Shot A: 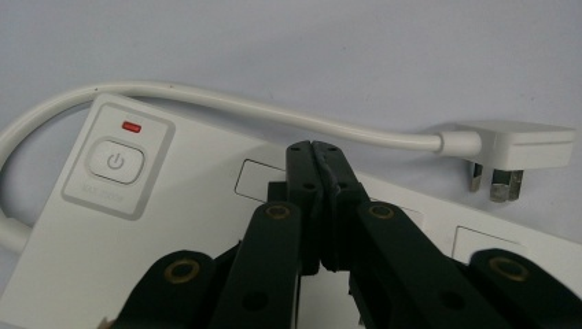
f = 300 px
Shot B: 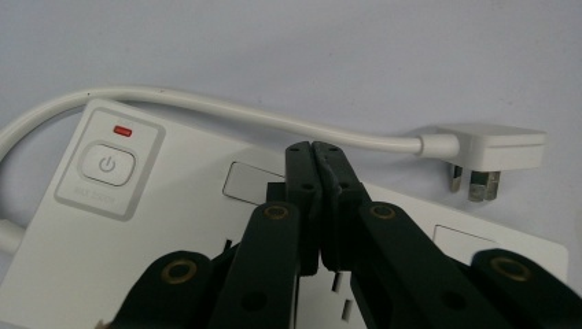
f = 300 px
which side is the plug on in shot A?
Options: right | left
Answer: right
